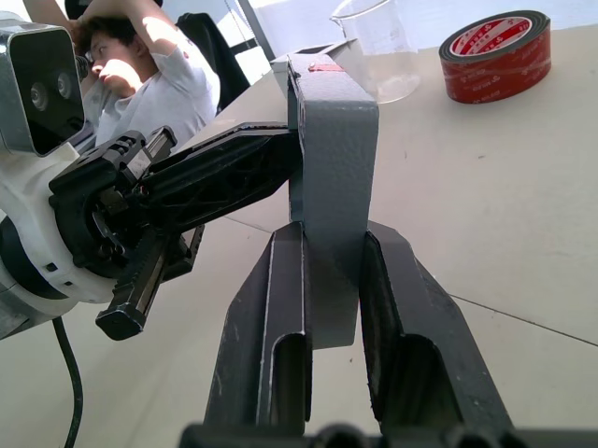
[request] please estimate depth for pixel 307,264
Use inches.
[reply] Approximately 3.0 in.
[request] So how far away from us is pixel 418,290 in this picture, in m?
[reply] Approximately 0.068 m.
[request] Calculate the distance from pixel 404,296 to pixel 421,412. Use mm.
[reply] Approximately 20 mm.
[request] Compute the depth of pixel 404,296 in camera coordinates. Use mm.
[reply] Approximately 66 mm.
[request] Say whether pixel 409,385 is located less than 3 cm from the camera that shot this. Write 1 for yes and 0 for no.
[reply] 0
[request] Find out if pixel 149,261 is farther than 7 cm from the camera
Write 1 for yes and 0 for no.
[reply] 1
